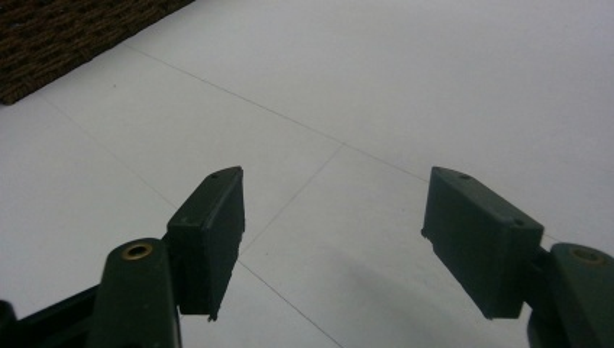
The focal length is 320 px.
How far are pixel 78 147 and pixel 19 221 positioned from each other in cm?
6.3

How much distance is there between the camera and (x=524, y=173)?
16.4cm

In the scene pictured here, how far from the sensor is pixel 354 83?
9.13 inches

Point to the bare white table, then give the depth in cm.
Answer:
[362,87], 22.7 cm

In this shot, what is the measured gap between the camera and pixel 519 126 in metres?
0.184

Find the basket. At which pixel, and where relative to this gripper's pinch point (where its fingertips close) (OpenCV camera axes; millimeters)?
(58,36), offset (-237, -132, 176)

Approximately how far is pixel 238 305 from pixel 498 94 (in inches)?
7.90

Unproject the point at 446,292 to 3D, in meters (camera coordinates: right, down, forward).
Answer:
(0.059, 0.050, 0.133)

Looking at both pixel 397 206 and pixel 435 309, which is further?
pixel 397 206

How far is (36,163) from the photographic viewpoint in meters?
0.226

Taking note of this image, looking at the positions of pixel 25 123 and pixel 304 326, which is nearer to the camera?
pixel 304 326

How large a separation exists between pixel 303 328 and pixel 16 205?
0.204m

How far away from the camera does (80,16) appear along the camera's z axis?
11.61 inches

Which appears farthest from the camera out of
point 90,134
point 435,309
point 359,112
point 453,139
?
point 90,134

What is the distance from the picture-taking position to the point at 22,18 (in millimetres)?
265

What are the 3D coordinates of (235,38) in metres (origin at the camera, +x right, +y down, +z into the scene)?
(-0.068, -0.129, 0.300)

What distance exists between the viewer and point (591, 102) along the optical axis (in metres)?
0.188

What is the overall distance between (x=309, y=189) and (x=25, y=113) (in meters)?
0.266

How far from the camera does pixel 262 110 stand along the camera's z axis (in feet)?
0.745
